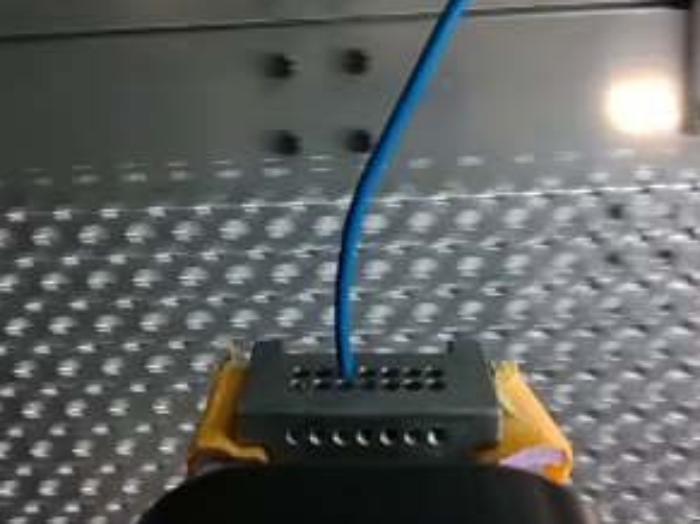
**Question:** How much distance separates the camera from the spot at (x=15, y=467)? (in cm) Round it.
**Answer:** Around 34 cm.

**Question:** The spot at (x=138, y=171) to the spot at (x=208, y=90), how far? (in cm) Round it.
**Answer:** I'd say 5 cm.

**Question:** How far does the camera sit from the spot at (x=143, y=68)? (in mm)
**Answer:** Around 294 mm.

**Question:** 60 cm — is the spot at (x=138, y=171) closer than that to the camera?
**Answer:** yes

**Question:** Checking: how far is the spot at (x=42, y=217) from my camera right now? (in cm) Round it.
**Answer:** 31 cm.

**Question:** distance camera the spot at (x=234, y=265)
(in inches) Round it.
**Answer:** 12 in, roughly.

